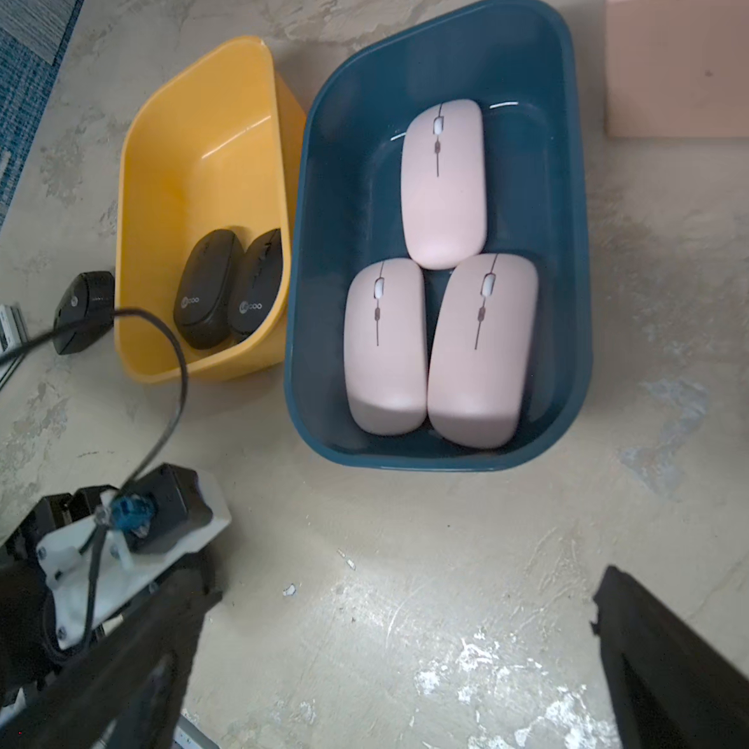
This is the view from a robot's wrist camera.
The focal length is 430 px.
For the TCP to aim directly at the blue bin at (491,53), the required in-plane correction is 0.06 m right and 0.13 m up.
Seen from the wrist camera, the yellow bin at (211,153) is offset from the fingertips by 0.18 m left.
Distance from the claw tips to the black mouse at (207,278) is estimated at 0.32 m.
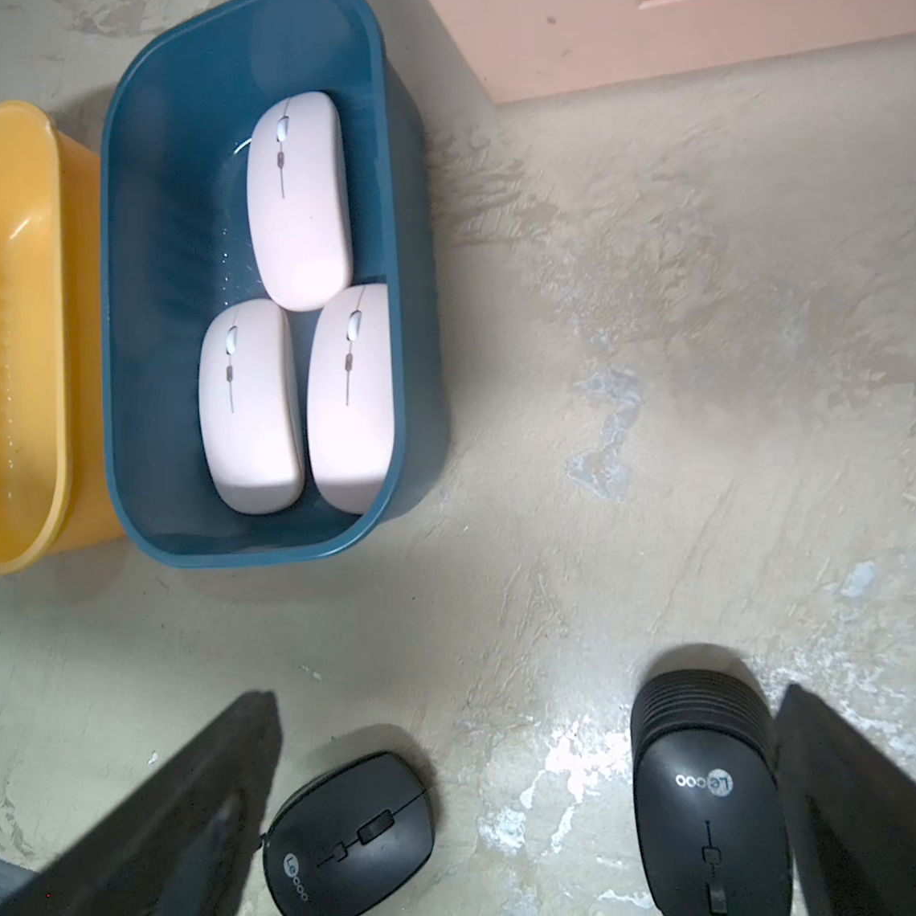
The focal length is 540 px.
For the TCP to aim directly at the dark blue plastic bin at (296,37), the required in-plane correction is 0.12 m left and 0.13 m up.
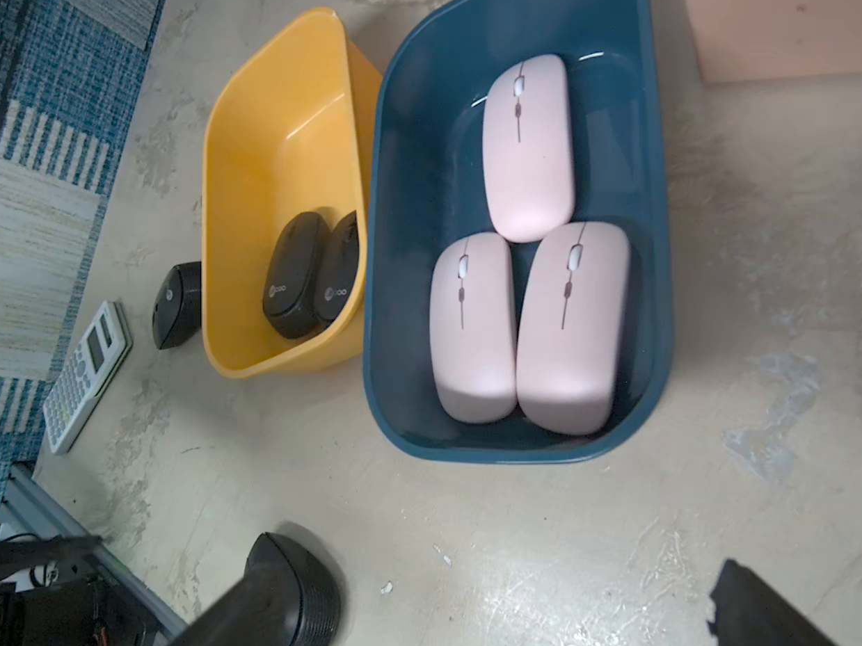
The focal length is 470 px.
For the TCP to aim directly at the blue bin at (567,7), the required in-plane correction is 0.04 m right and 0.13 m up.
